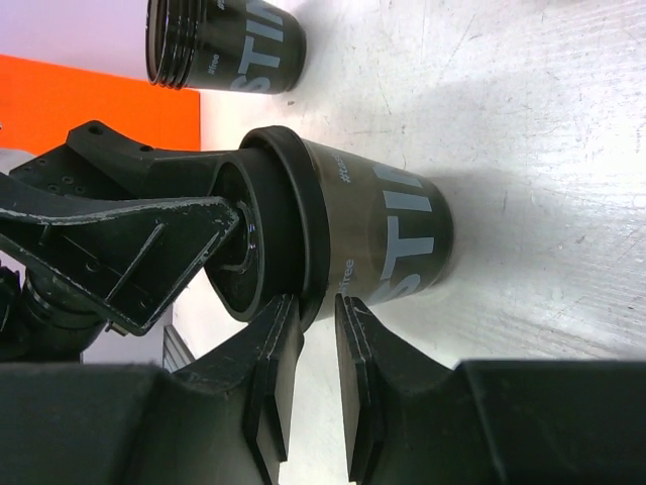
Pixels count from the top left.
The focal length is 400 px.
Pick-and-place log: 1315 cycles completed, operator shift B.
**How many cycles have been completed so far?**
1315 cycles

**Judge whether the lidless cup seen at (232, 39) lies more than 550 mm away from the camera. Write 1 for yes and 0 for no.**
0

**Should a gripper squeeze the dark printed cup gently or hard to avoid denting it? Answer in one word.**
Gently

**Depth-wise, the surface at (430, 65) or the surface at (381, 418): which comes first?**
The surface at (381, 418)

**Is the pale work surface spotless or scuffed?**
The pale work surface is scuffed and marked.

**What's the camera depth reading for the surface at (579, 110)? Use mm.**
154 mm

**Does the surface at (514, 163) or the surface at (274, 266) sit farther from the camera?**
The surface at (514, 163)

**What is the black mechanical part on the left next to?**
It is next to the black-rimmed end of a dark printed container.

